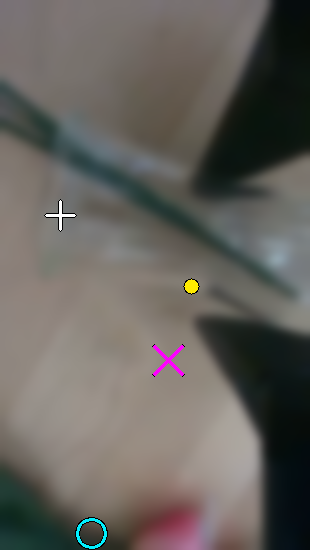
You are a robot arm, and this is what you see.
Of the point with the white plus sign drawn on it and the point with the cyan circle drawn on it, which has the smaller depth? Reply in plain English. Closer: the point with the white plus sign drawn on it
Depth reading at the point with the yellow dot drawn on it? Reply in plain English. Somewhere near 11.7 cm.
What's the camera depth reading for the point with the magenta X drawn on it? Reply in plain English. Estimated at 12.4 cm.
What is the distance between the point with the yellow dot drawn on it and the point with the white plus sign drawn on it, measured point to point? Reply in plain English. approx 5.9 cm
